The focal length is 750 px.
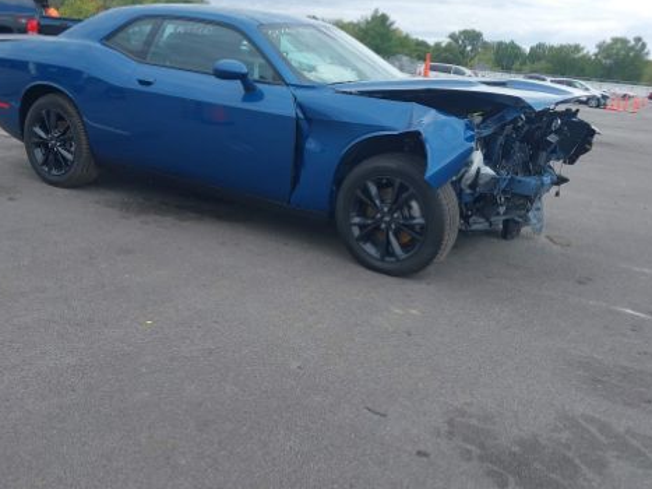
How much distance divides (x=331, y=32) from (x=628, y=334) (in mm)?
3251

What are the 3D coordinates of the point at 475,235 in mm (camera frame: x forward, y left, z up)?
(6122, -1201, 75)

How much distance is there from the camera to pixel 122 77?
5.59m

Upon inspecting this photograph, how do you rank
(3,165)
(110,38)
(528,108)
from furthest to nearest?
1. (3,165)
2. (110,38)
3. (528,108)

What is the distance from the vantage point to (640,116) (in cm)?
2977

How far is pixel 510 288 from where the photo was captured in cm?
495

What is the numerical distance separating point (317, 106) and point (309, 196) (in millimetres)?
598

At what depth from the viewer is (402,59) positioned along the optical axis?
35.4 meters

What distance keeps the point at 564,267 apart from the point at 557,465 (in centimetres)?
293

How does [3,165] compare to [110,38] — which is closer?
[110,38]

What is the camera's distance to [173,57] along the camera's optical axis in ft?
18.1

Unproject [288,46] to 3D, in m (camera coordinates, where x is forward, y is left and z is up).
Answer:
(5.31, 0.27, 1.40)

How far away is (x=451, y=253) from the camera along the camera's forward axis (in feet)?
18.2

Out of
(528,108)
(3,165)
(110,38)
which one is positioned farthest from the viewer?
(3,165)

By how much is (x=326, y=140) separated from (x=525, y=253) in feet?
6.44

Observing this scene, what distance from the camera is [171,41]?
5574mm

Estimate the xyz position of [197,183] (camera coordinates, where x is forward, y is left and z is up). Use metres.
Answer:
(5.52, 0.95, 0.45)

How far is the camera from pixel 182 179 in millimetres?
5596

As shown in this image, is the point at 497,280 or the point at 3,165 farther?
the point at 3,165

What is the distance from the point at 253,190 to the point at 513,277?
6.18ft

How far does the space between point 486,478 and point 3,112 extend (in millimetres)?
5360

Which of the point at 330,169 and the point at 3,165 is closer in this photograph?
the point at 330,169

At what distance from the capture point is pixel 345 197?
491 centimetres
